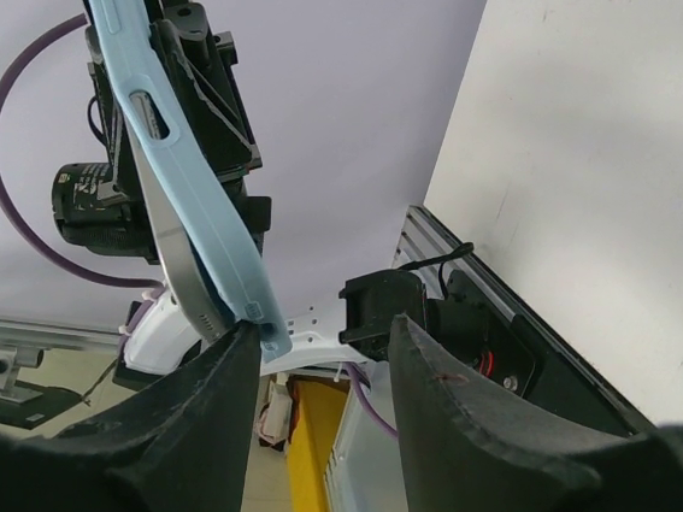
Q: What's the depth of the spot at pixel (487, 321) in this frame, in centimetres?
A: approximately 51.9cm
Q: Compute the depth of the spot at pixel (322, 154) in camera coordinates. Report lengths in centimetres.
A: approximately 74.7cm
Q: Measure how far the spot at pixel (178, 158) and the spot at pixel (649, 257) are from each other. Report lengths in centimetres.
A: approximately 33.5cm
Q: How much more remote from the camera is the spot at pixel (649, 257) than the spot at pixel (178, 158), in centimetres?
A: approximately 22.5cm
